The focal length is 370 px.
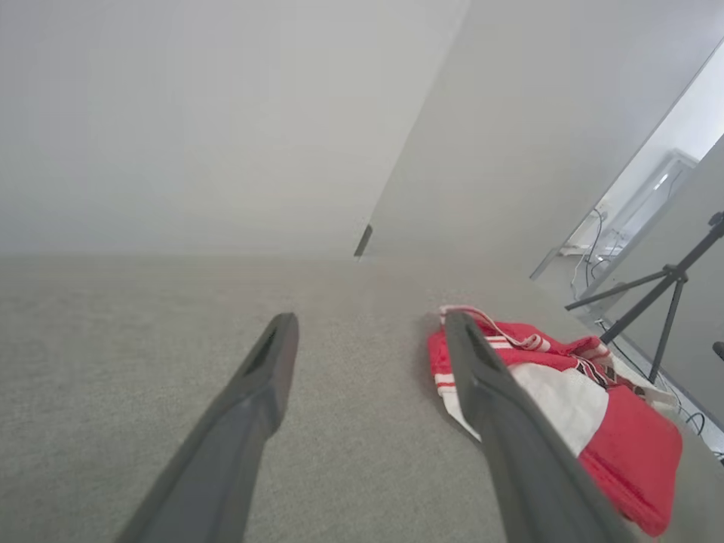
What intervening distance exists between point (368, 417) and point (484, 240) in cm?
95.8

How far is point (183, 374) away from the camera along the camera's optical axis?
24.2 cm

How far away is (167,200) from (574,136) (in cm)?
102.3

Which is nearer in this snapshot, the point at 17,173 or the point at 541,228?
the point at 17,173

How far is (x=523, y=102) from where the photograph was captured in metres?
0.832

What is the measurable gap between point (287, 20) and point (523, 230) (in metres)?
0.990

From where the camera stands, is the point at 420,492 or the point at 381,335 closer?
the point at 420,492

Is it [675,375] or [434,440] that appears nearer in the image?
[434,440]

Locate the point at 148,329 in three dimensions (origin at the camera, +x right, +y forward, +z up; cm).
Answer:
(-15.1, 26.4, -4.2)

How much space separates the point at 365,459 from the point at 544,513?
209 millimetres

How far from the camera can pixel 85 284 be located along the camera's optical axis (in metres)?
0.281

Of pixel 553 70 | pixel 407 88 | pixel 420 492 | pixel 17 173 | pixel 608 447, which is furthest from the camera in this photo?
pixel 553 70

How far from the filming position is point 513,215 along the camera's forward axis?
1.116 m

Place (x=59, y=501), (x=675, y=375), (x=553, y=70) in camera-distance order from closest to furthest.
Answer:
(x=59, y=501) → (x=553, y=70) → (x=675, y=375)

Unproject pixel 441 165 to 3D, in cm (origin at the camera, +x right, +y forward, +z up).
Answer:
(18.1, 84.0, 24.0)

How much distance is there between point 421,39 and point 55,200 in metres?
0.540

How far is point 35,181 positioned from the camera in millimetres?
431

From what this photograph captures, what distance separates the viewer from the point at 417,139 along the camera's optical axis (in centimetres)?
76.1

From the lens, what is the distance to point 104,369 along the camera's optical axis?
0.736 feet

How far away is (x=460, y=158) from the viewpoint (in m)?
0.857

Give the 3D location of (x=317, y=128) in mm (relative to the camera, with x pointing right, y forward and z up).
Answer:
(-67, 563, 213)

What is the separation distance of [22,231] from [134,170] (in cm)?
15.5

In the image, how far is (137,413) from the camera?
20.9cm
